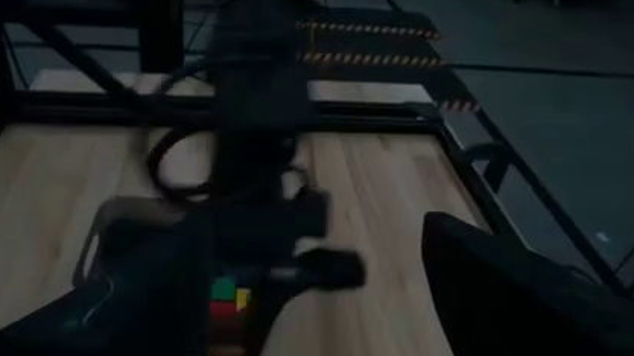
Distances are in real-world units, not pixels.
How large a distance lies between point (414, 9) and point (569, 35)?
1176mm

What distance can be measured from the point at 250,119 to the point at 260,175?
0.135 ft

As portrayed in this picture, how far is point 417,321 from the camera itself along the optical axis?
577 mm

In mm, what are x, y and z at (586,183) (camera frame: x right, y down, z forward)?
(1262, 20, 2433)

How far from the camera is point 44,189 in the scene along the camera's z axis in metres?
0.64

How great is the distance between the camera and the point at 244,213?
0.31 m

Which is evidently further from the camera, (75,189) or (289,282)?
(75,189)

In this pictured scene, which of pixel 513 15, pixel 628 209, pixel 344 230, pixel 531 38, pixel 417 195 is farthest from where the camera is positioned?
pixel 513 15

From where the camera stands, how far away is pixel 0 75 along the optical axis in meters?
0.69

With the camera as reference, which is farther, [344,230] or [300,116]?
[344,230]

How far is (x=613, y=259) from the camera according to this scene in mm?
2044

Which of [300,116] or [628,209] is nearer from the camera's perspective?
[300,116]

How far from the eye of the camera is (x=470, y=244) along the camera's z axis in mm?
89

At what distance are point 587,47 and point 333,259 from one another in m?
3.98

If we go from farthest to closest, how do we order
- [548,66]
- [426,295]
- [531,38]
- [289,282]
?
1. [531,38]
2. [548,66]
3. [426,295]
4. [289,282]

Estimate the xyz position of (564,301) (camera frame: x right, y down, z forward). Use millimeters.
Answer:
(33, 16, 70)

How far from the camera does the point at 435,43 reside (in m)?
3.36

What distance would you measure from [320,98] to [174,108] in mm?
270

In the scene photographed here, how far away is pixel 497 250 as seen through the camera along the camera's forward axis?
8.7 cm

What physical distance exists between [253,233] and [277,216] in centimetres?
1.9

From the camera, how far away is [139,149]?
73.8 centimetres

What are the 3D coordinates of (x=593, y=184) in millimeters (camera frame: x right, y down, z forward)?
(1295, 27, 2430)

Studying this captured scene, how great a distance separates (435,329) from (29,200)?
1.746 feet
